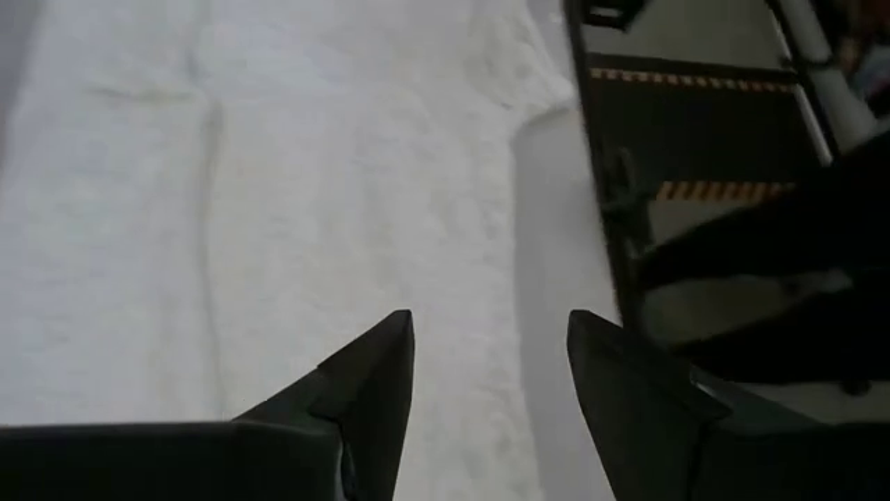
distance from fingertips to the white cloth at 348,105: 0.339 m.
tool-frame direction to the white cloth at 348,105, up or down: Up.
